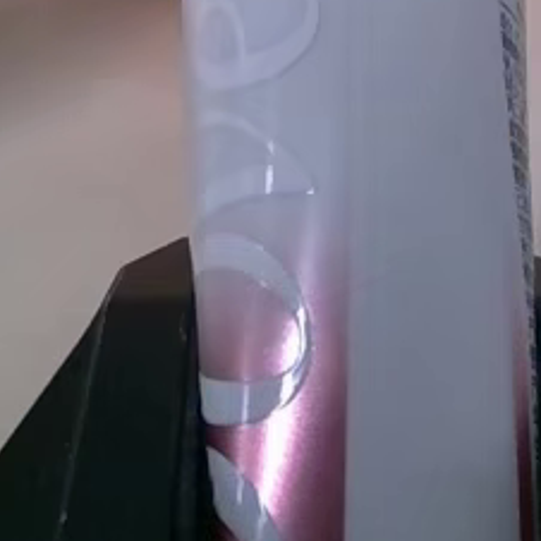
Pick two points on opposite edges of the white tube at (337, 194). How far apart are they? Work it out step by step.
Physical span ~ 2.4 cm
Edges: (194, 197), (515, 191)
Apparent span = sqrt((515 - 194)**2 + (197 - 191)**2) = 321 px
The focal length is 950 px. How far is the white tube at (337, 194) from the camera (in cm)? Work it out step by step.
Distance = focal length * physical span / apparent span = 950 * 2.4 / 321 = 7.1 cm
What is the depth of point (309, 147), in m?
0.07
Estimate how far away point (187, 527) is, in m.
0.06
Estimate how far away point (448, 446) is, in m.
0.06
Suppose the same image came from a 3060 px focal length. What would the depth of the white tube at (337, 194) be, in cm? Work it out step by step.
Distance = focal length * physical span / apparent span = 3060 * 2.4 / 321 = 22.9 cm
